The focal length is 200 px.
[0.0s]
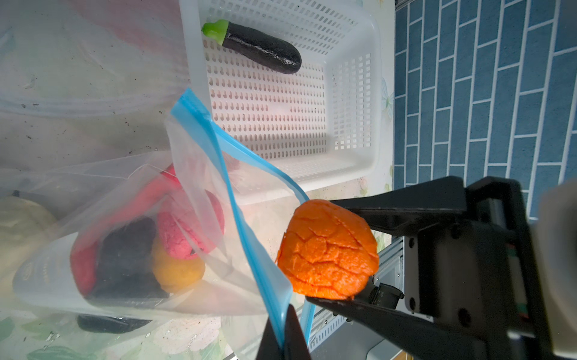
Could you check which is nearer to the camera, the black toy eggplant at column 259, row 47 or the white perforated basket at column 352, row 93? The black toy eggplant is closest.
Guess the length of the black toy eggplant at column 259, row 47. I'd put the black toy eggplant at column 259, row 47 at 0.152 meters.
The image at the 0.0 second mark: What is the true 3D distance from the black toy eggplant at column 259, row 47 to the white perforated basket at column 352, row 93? approx 0.212 meters
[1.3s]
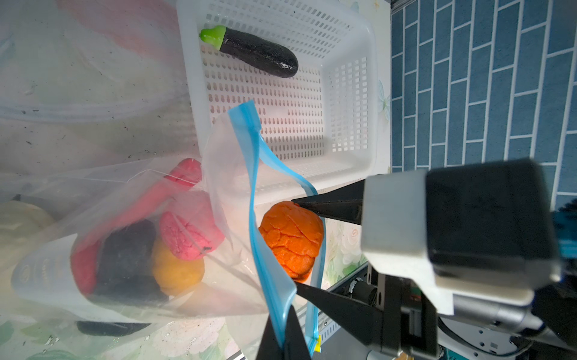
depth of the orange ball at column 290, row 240 Looks like 0.144 meters.
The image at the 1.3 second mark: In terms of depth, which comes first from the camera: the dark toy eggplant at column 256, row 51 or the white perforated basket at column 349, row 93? The dark toy eggplant, it seems.
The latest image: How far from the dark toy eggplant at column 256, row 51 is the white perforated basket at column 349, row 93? Roughly 0.211 meters in a straight line.
